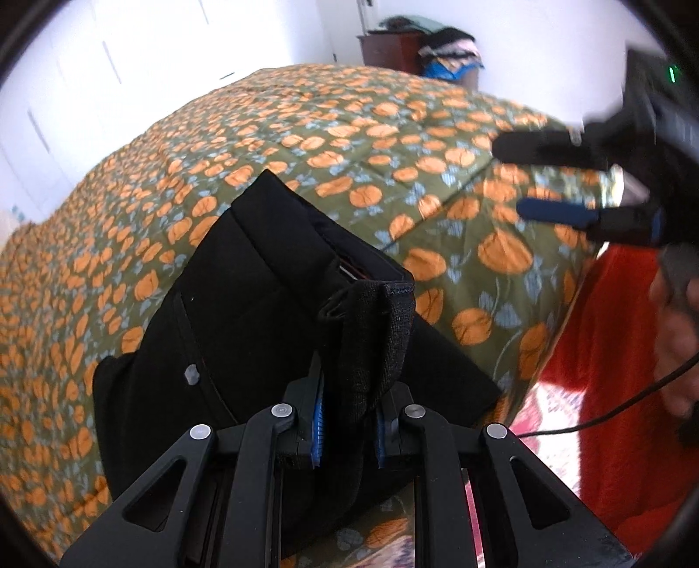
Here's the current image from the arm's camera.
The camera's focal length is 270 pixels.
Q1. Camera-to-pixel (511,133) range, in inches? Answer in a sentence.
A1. It's about 3 inches away.

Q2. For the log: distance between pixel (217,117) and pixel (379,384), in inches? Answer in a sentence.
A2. It's about 36 inches.

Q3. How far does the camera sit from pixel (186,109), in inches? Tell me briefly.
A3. Roughly 37 inches.

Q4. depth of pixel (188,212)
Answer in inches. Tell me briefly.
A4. Roughly 14 inches from the viewpoint.

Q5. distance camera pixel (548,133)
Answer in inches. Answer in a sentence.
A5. I'd say 3 inches.

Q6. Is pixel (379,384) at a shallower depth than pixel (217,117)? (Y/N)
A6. Y

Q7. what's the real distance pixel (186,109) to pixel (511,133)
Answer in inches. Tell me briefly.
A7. ~58 inches

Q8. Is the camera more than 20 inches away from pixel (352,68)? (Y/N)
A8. Y

